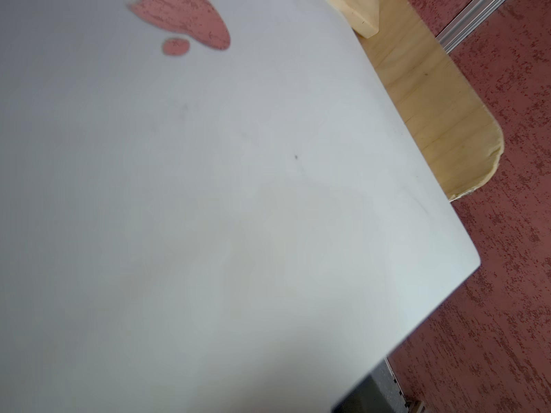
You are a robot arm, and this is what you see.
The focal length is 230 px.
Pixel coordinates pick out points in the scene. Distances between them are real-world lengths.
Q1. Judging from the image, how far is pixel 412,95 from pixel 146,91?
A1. Approximately 22.2 cm

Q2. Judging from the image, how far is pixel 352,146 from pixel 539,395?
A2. Approximately 72.8 cm

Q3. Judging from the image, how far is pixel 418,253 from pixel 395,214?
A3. Approximately 1.8 cm

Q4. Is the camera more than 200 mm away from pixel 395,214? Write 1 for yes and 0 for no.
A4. 0

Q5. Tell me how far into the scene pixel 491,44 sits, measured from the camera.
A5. Approximately 44.0 cm

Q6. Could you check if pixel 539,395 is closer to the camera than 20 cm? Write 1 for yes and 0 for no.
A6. 0

